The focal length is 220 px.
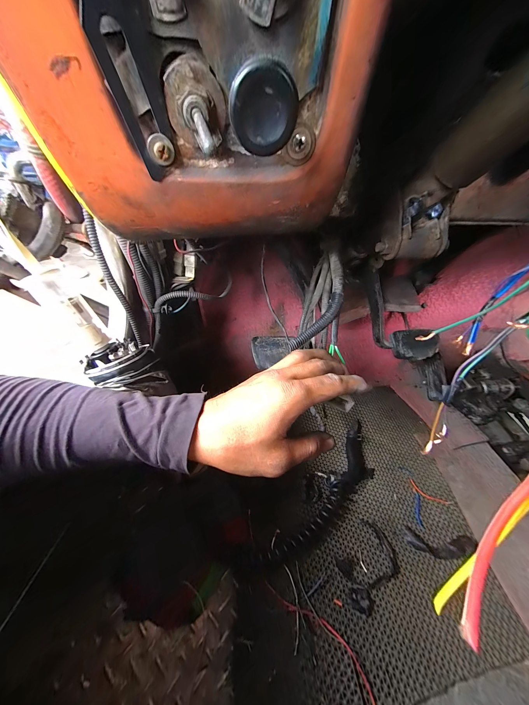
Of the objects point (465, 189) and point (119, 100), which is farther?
point (465, 189)

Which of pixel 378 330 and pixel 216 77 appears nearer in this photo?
pixel 216 77

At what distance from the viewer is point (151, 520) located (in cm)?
35.5

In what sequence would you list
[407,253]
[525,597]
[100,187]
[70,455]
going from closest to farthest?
[100,187], [70,455], [407,253], [525,597]

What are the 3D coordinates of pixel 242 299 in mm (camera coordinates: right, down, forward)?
(-56, -132, 562)

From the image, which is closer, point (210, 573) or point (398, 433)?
point (210, 573)

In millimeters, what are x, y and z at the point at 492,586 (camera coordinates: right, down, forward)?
(313, 321, 308)

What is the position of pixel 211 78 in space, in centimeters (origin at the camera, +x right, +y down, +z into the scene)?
(-2.4, -12.1, 9.9)

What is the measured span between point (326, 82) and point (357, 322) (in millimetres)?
524

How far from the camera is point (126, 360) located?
0.806ft

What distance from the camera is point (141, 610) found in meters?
0.284

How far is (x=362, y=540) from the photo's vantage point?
1.113 feet

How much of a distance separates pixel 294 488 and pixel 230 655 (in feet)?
0.622

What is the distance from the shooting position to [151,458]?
17.5cm

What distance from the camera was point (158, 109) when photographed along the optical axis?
105mm

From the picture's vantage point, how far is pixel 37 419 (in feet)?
0.569

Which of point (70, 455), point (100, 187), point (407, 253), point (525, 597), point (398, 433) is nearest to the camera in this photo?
point (100, 187)

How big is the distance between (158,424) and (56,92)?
0.187 meters

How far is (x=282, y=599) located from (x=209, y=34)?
49.4 centimetres

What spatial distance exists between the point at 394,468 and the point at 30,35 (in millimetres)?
574

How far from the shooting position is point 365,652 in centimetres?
26.3

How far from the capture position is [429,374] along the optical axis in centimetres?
47.6

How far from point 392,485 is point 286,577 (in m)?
0.226
